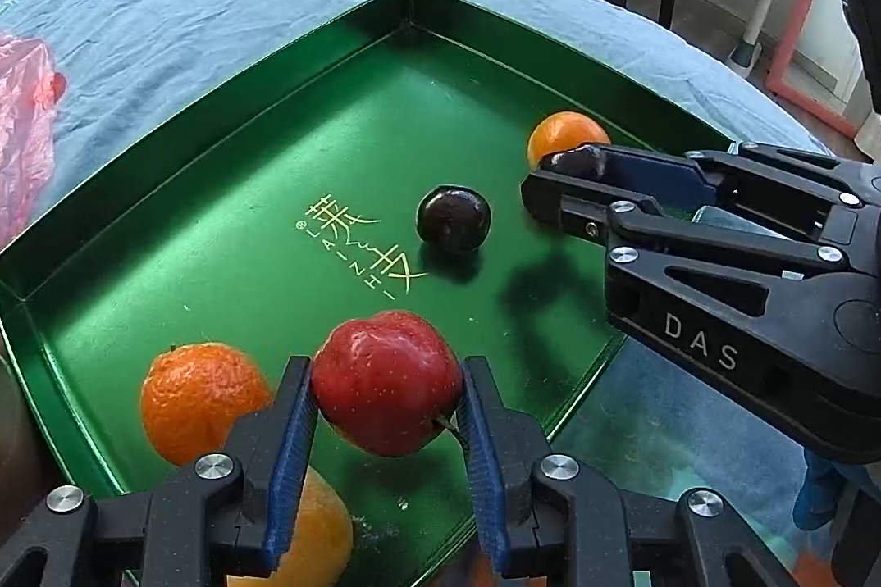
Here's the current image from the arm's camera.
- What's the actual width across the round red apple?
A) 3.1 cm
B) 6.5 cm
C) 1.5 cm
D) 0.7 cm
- A
